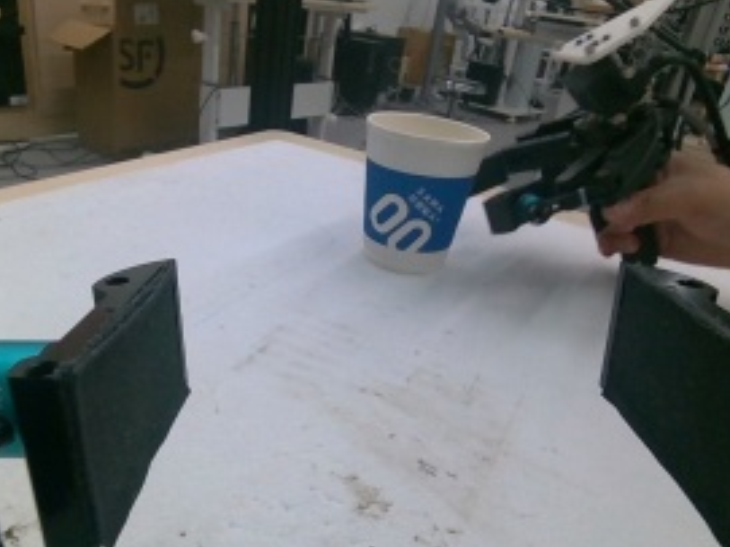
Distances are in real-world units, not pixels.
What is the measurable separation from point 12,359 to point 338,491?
155 millimetres

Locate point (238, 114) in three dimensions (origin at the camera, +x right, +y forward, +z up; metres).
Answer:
(-0.505, 2.324, 0.632)

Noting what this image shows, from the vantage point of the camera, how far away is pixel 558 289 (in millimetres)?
408

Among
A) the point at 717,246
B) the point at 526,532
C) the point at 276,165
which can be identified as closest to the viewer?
the point at 526,532

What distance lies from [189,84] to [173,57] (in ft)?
0.459

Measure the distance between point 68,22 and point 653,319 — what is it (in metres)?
2.861

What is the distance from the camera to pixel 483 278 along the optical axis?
403mm

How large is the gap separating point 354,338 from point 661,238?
236 millimetres

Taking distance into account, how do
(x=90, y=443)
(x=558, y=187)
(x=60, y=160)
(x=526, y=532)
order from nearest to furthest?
1. (x=90, y=443)
2. (x=526, y=532)
3. (x=558, y=187)
4. (x=60, y=160)

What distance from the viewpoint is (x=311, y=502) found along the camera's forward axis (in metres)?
0.205

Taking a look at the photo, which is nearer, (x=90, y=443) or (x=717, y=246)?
(x=90, y=443)

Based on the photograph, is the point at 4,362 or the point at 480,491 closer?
the point at 4,362

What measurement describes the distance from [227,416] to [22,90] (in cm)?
282.3

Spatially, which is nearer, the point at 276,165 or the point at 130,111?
the point at 276,165

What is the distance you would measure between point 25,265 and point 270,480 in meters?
0.210

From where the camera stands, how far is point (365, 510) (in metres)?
0.206

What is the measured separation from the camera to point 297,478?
0.704ft

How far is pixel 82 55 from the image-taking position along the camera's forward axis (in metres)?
2.372

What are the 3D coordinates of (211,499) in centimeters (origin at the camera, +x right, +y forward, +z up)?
(-5.3, 19.9, -7.9)

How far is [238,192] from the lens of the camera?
1.587 ft

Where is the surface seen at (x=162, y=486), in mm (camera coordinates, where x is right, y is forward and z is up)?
(-71, 200, -75)

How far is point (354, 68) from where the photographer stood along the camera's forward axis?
12.701 ft

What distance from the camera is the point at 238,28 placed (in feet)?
7.567
